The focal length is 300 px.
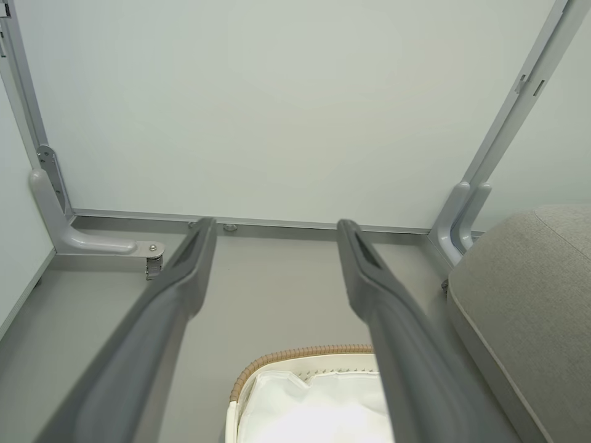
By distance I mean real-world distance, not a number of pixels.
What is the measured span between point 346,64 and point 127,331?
633 millimetres

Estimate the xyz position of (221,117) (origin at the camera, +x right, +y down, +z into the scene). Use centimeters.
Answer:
(-14.9, -21.4, 60.3)

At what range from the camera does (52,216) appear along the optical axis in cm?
52.3

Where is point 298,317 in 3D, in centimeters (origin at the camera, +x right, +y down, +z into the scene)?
(0.7, 21.1, 64.8)

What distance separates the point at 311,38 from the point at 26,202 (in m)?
0.586

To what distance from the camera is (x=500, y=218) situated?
89.6 centimetres

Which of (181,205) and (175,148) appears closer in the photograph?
(175,148)

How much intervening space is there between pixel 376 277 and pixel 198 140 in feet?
2.006

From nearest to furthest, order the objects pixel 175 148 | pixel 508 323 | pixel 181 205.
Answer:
pixel 508 323 → pixel 175 148 → pixel 181 205

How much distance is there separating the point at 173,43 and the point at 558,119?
0.860 meters

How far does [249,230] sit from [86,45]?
0.550 metres

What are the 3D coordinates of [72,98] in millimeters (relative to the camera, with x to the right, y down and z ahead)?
(-427, -239, 532)

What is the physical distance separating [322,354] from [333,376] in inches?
2.16

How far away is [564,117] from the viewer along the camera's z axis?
2.391 ft

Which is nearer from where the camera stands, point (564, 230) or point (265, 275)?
point (564, 230)

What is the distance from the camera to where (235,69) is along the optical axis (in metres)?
0.558

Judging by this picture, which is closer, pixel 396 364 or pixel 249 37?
pixel 396 364

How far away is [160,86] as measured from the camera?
0.551m

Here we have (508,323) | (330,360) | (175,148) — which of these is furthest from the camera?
(175,148)

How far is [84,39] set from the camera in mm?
483

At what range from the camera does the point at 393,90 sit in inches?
24.86

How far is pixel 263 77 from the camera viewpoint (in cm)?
57.4

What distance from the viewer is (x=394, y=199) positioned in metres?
0.794
